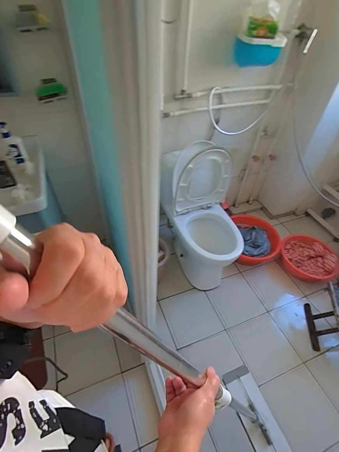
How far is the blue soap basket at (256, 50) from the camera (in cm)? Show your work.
Endpoints: (232, 49), (284, 46)
Real size ≈ 25.8 cm
Apparent size = √((284 - 232)² + (49 - 46)²) = 52 px
Focal length ≈ 240 px
Distance = focal length · real size / apparent size = 240 · 25.8 / 52 = 119.1 cm
